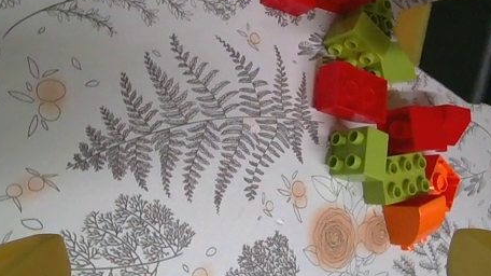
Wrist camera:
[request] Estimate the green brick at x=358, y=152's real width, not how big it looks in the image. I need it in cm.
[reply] 3.8
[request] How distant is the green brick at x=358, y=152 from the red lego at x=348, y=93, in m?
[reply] 0.039
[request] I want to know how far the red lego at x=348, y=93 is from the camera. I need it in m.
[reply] 0.274
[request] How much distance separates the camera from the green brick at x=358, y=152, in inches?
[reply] 10.6
